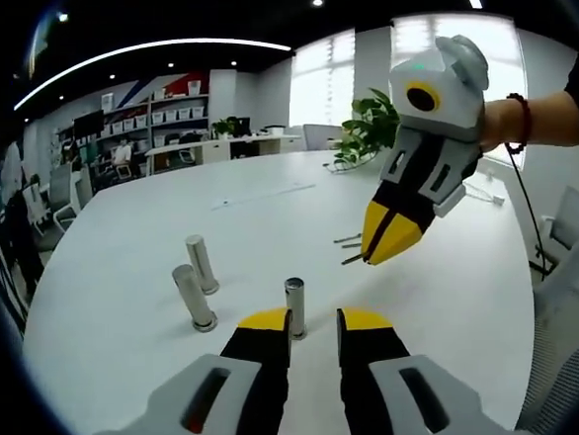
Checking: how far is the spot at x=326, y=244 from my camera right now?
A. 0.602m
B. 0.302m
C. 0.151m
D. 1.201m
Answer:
B
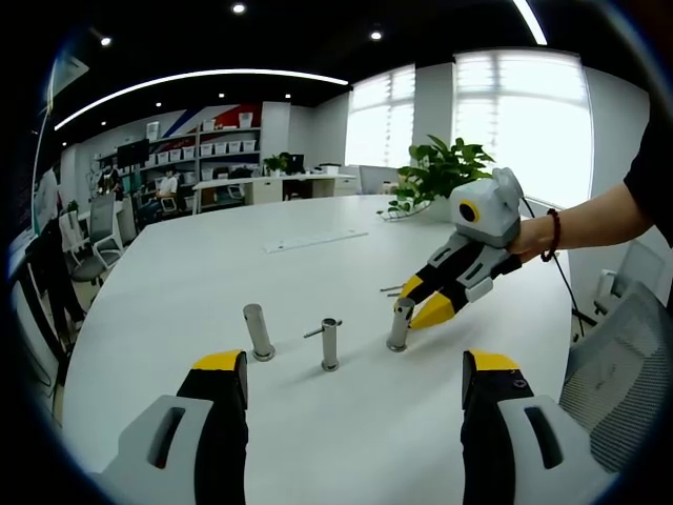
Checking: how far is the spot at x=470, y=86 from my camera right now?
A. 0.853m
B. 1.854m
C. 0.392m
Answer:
B
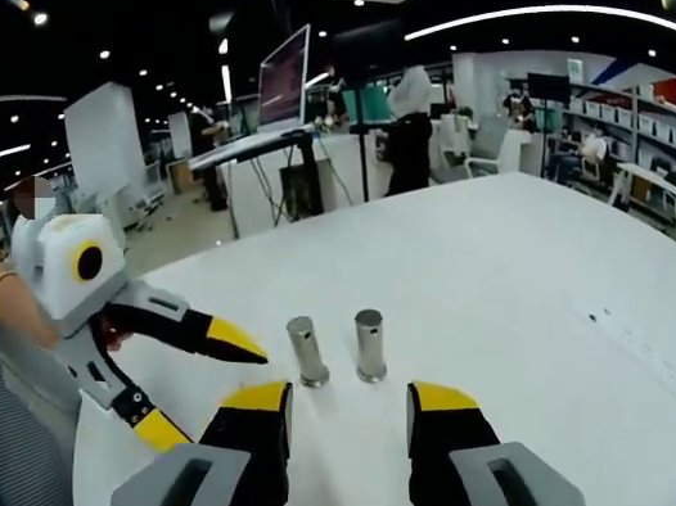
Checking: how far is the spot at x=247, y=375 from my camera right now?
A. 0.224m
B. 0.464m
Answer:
A
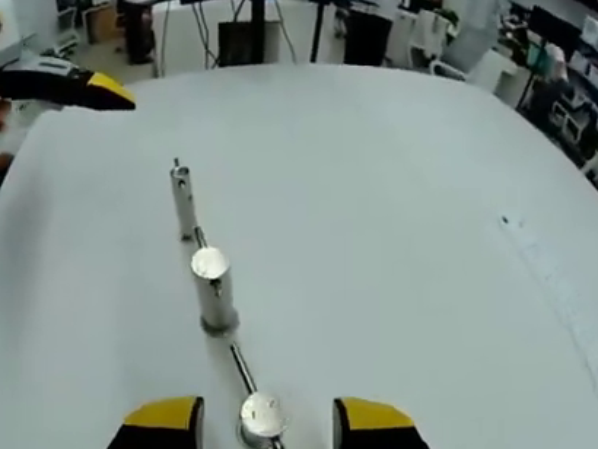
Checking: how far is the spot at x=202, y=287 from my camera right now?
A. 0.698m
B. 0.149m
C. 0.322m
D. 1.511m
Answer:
B
